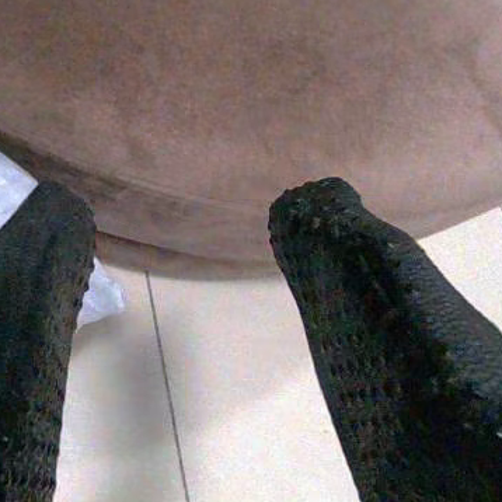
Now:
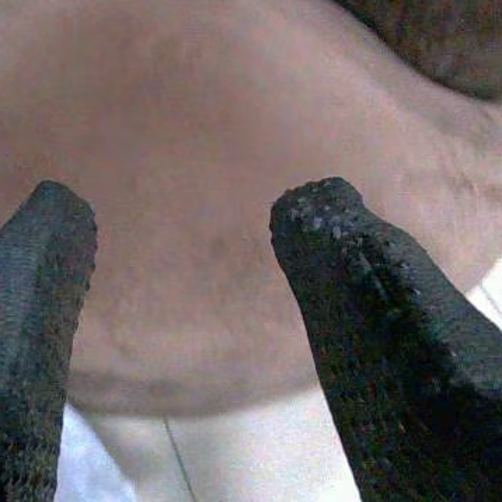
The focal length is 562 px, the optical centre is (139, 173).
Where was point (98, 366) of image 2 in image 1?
[100, 166]
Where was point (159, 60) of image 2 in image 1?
out of view
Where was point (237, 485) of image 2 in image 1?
[209, 350]
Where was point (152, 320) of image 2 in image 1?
[177, 119]
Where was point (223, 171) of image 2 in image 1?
out of view
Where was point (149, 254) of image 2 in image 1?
[190, 41]
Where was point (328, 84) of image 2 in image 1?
out of view
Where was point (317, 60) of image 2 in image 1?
out of view
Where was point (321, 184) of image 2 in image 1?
on the gripper
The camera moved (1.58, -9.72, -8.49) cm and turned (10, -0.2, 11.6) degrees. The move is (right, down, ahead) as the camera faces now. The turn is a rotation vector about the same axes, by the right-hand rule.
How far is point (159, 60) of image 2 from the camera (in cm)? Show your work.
Same point in image 1: out of view, so can't triangulate
Depth by eye ≈ 60.1 cm
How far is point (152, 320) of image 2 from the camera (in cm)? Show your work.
Same point in image 1: (177, 119)
Lens distortion: small
Corrected for the turn = (177, 119) rotated by (-10, 0.2, -11.6) degrees = (177, 210)
Parallax in y = 210 - 320 = -110 px
Pixels from centre = 210 - 173 = 37 px
Depth = (focal length × move down - pixels from centre × move ahead) / parallax = (562 × (-9.72) - 37 × (-8.49)) / (-110) = (-5462.64 - (-314.13)) / (-110) = -5148.51 / (-110) = 46.8 cm
